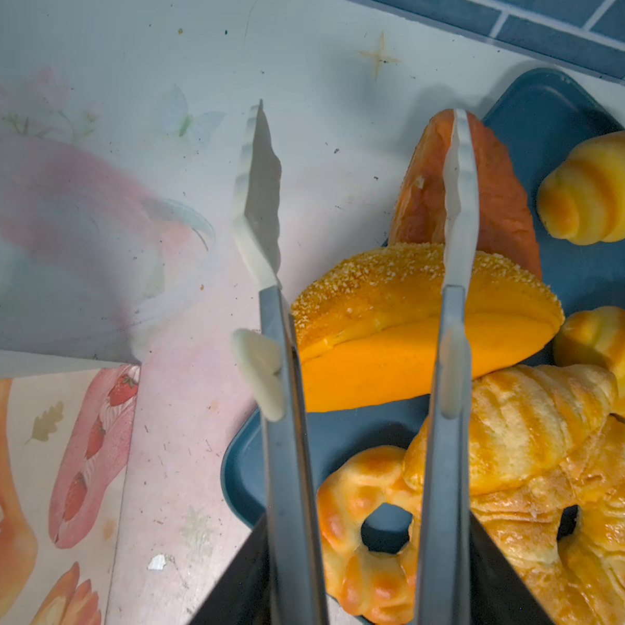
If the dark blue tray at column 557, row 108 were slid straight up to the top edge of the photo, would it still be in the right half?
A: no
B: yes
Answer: B
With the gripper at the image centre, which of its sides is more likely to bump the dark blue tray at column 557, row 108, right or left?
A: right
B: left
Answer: A
